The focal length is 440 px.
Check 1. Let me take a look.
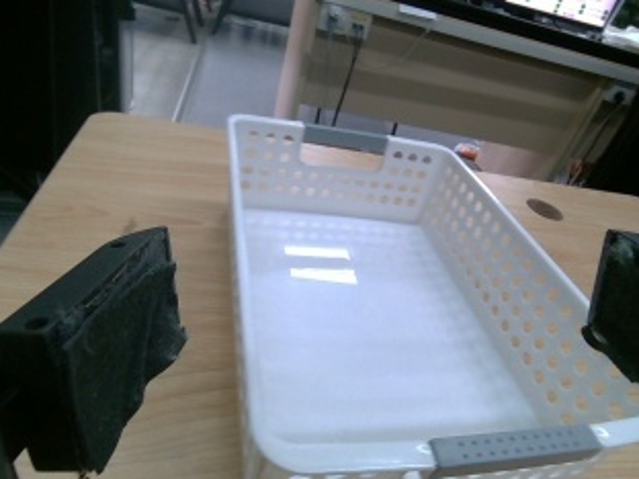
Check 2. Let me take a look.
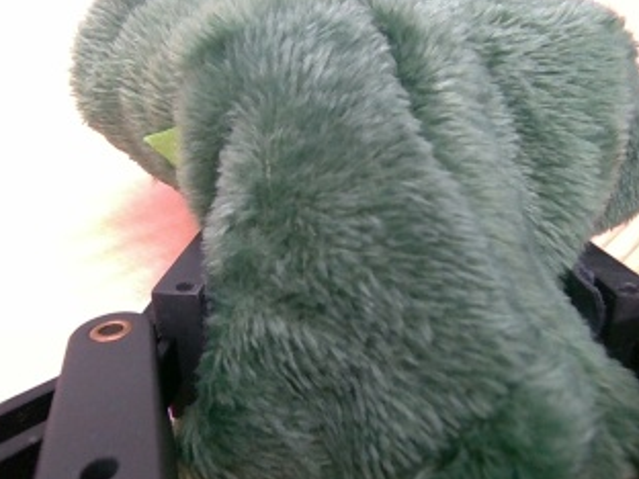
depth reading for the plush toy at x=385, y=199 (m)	0.063
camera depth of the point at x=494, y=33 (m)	0.070
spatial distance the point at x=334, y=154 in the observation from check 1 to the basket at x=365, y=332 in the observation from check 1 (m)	0.284
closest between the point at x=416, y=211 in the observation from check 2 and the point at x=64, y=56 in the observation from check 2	point at x=416, y=211 in the observation from check 2
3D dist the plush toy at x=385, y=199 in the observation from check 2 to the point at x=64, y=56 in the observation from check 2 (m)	0.172
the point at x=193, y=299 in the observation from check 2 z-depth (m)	0.078
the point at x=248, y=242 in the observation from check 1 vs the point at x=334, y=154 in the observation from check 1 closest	point at x=248, y=242 in the observation from check 1
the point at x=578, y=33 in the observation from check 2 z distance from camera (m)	0.070
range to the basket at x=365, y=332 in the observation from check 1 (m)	0.313
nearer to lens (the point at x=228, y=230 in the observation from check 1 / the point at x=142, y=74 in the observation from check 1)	point at x=228, y=230 in the observation from check 1
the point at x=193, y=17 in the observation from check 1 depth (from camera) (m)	2.889
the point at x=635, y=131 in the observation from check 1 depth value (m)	1.372
